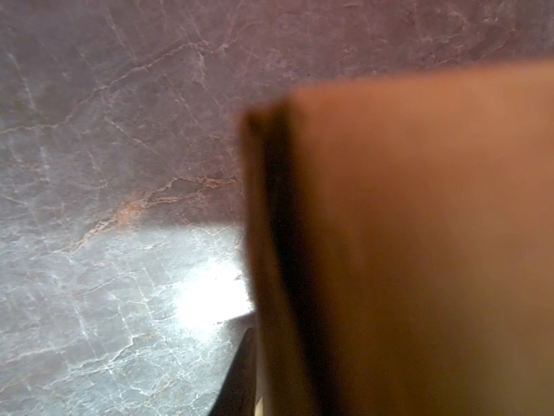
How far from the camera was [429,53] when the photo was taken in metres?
0.147

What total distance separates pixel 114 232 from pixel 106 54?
0.269 ft

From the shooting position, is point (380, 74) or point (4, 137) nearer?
point (4, 137)

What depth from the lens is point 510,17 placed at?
155 mm

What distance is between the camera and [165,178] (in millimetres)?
125

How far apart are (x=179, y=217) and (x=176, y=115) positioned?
0.051 metres

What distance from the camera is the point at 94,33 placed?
105 mm

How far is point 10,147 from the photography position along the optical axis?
0.106 metres

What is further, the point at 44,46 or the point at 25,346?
the point at 25,346

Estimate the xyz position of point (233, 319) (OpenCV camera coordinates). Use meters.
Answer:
(-0.029, 0.068, 0.152)

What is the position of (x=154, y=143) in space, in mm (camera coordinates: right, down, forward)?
(-64, -32, 120)

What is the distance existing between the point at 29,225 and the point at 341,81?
182 millimetres

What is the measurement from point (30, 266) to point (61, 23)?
112 mm

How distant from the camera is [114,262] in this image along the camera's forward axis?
0.418 ft

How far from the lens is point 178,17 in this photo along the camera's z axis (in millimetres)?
112

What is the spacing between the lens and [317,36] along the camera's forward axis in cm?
12.9
